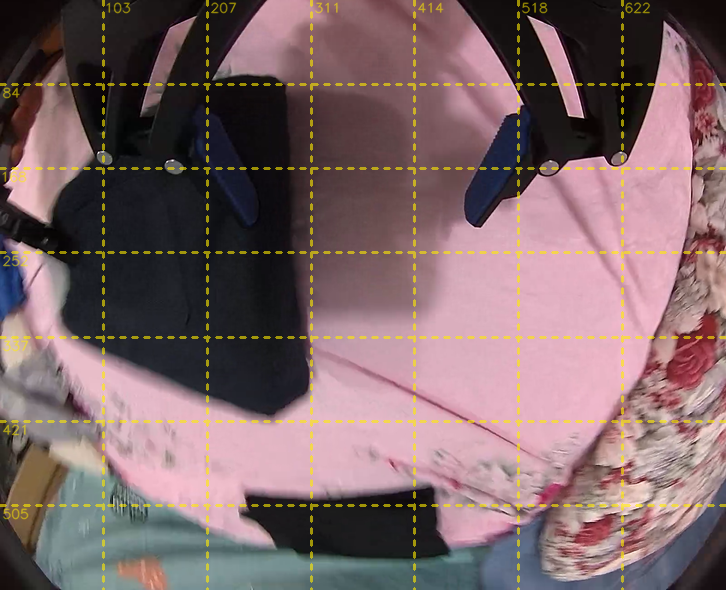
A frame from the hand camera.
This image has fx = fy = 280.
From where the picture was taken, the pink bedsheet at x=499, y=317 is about 18 cm away.
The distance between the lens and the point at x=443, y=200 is 14 cm.
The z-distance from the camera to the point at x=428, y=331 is 18 cm.
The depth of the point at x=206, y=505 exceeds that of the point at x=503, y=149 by 25 cm.
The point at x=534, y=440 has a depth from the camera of 23 cm.
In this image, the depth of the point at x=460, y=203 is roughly 14 cm.
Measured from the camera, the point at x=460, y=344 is 19 cm away.
